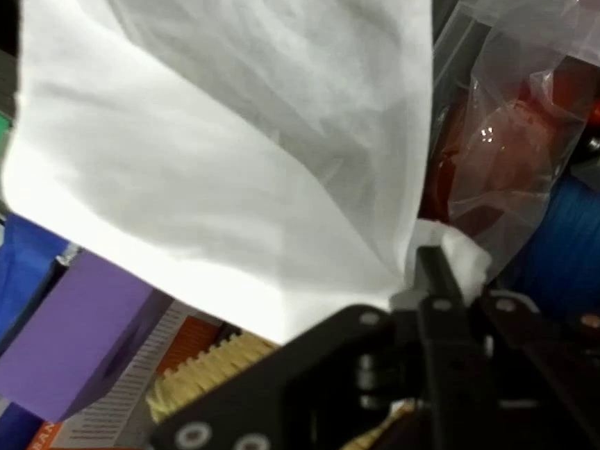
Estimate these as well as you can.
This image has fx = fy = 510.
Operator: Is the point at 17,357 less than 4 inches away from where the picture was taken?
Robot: No
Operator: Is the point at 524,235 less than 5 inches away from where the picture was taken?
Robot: No
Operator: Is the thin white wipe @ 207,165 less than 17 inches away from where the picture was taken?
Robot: Yes
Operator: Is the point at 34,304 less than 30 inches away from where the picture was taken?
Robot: Yes
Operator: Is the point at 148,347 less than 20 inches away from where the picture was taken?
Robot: Yes
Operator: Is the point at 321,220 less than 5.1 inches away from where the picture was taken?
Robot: No
